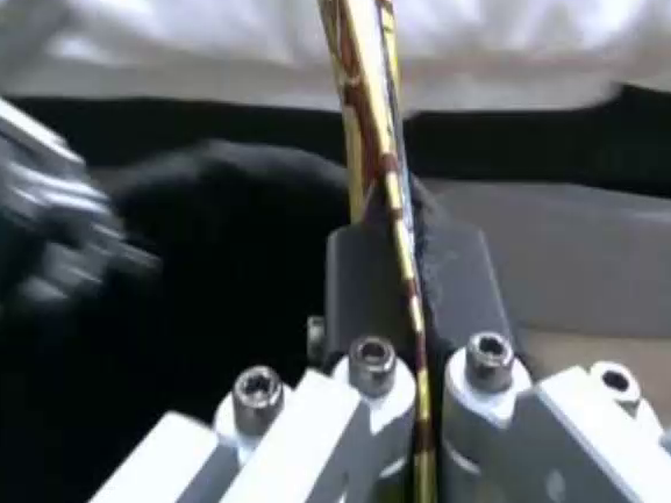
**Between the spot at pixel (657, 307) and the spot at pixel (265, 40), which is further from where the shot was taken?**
the spot at pixel (657, 307)

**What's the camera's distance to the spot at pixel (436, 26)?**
631 mm

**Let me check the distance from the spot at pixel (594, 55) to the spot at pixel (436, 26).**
224 mm

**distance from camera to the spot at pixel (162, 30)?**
546 mm

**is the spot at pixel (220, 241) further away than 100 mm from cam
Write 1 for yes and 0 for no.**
1

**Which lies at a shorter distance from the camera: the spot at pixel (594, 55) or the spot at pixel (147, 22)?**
the spot at pixel (147, 22)

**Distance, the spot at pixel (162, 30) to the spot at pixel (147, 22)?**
15 mm

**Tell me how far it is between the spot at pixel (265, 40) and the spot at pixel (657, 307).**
759 mm

